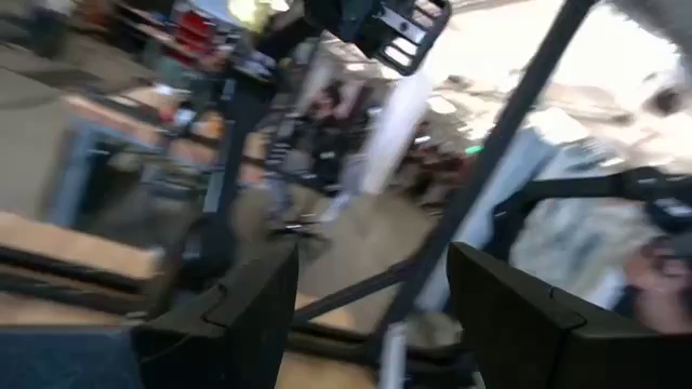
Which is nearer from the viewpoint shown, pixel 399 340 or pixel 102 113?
pixel 399 340

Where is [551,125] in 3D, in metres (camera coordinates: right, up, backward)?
(1.695, 0.597, -2.893)

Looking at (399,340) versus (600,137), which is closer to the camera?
(399,340)

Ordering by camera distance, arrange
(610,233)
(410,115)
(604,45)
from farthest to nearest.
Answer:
(410,115)
(604,45)
(610,233)

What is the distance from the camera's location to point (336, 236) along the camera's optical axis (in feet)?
10.844

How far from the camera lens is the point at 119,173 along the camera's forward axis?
2247 mm

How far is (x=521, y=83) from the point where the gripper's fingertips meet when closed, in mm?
551

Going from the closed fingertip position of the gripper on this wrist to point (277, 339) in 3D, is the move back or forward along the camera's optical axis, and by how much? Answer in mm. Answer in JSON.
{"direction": "back", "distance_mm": 27}

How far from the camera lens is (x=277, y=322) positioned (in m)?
0.082

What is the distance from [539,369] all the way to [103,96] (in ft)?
5.928

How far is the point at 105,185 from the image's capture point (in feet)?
6.485

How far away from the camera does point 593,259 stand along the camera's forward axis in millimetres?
2269

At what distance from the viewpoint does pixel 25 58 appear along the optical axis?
408.6 centimetres

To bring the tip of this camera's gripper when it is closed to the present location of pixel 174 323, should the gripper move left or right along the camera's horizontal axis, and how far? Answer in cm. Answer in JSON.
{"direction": "left", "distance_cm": 3.9}

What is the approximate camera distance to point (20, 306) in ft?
1.499

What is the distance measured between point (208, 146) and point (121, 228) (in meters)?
0.862

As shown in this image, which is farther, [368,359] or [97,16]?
[97,16]

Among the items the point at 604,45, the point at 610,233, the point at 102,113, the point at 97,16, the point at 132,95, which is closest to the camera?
the point at 102,113

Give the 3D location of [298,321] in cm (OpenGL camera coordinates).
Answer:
(-8.6, -21.6, -60.8)

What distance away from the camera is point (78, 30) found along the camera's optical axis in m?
4.523

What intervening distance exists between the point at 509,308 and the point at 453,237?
54.3 cm

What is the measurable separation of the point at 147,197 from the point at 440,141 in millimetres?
3185

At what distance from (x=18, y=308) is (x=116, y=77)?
5189mm

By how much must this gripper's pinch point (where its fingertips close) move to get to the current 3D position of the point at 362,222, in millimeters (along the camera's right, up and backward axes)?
(152, -254, -3819)

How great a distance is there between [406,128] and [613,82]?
6.528 feet

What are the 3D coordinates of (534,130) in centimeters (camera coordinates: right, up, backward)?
(152.1, 55.0, -284.0)

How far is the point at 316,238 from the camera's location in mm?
3075
